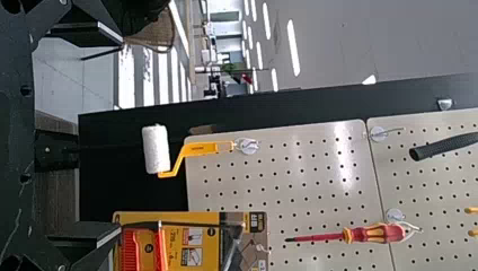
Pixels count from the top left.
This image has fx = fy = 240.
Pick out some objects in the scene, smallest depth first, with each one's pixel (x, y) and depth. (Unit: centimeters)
1. red yellow screwdriver: [378, 233], 39.8 cm
2. white paint roller: [156, 143], 41.7 cm
3. yellow tool package: [149, 241], 42.4 cm
4. black tube: [417, 154], 44.7 cm
5. beige pegboard: [433, 193], 50.6 cm
6. beige pegboard: [317, 178], 51.1 cm

